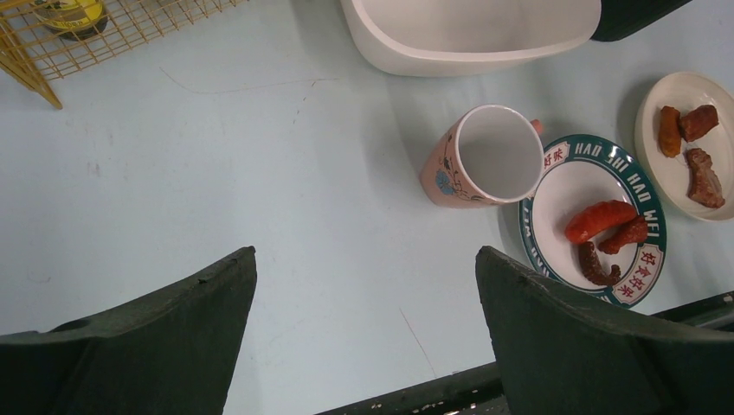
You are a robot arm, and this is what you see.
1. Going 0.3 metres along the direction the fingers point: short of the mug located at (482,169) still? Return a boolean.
False
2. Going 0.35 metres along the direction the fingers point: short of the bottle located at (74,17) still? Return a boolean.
False
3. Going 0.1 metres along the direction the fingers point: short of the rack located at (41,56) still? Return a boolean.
True
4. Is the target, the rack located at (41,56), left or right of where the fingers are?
That's left.
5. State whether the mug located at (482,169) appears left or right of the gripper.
Right!
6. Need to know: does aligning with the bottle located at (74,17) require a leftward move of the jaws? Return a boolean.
True
